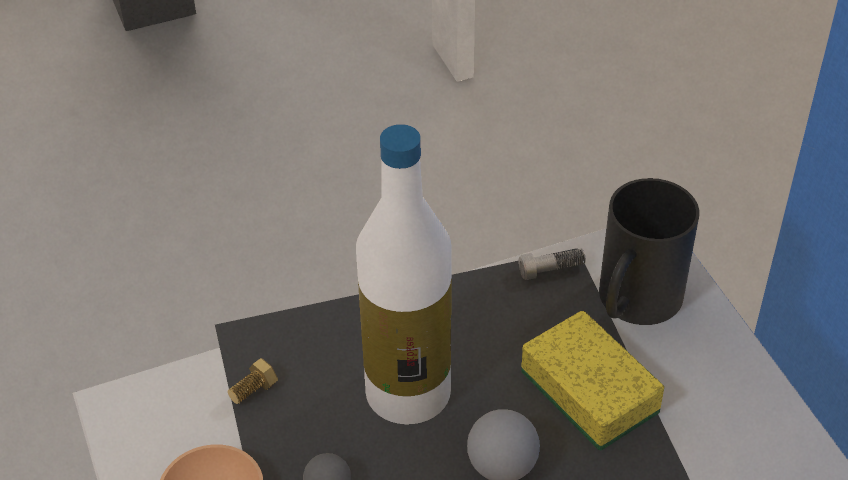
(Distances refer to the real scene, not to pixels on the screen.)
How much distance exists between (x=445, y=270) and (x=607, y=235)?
0.706 ft

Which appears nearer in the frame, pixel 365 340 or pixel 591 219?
pixel 365 340

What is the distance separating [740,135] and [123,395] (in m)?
1.717

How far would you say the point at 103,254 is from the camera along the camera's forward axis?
8.071 ft

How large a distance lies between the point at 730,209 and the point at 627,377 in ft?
4.595

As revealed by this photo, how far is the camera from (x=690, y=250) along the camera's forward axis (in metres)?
1.229

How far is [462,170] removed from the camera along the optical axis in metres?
2.601

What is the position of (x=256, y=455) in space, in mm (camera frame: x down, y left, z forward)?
(185, 144, 1179)

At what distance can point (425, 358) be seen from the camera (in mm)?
1140

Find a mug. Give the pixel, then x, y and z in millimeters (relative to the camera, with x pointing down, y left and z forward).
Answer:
(644,262), at (20, -195, 1216)

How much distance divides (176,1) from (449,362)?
1.904 m

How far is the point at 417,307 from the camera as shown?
3.578 ft

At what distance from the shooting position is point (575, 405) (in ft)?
3.860

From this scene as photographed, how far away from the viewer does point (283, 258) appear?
96.39 inches

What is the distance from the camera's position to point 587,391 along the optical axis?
117.6 centimetres

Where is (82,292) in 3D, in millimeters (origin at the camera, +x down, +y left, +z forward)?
(92, 595, 2397)

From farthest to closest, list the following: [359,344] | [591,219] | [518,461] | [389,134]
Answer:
[591,219]
[359,344]
[518,461]
[389,134]

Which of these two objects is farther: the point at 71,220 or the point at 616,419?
the point at 71,220
